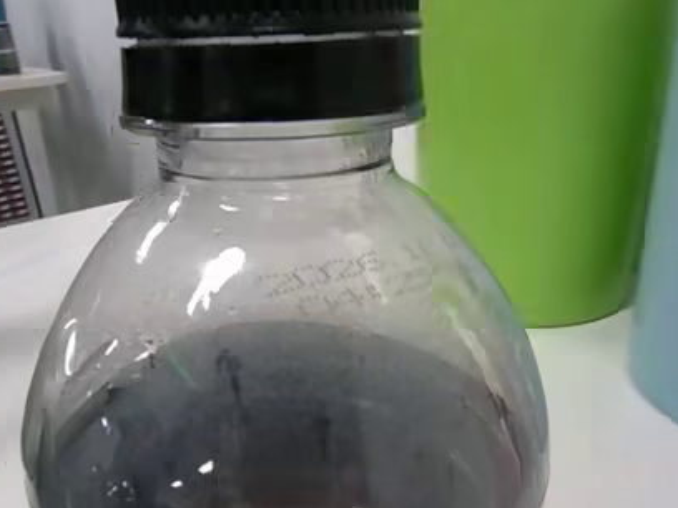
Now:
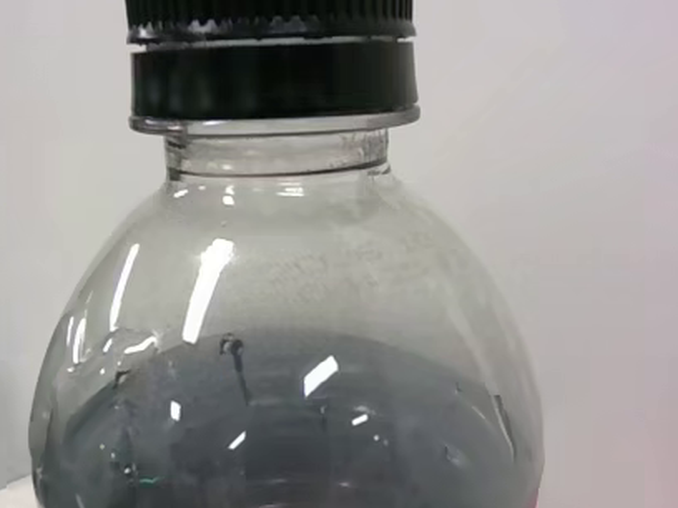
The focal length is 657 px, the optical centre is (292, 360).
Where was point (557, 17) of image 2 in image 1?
out of view
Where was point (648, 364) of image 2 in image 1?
out of view
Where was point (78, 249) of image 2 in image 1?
out of view
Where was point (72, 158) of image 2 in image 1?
out of view
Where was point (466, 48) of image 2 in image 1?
out of view
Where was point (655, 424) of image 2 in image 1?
out of view
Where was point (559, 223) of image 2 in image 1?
out of view
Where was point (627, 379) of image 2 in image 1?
out of view
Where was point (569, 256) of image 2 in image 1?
out of view
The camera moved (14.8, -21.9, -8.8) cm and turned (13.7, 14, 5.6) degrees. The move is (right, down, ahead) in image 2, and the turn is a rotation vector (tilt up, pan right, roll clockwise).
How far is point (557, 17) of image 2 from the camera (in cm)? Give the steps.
In image 1: out of view, so can't triangulate
Depth by eye ≈ 31.9 cm
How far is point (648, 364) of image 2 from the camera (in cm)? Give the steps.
In image 1: out of view, so can't triangulate
Depth by eye ≈ 33.1 cm
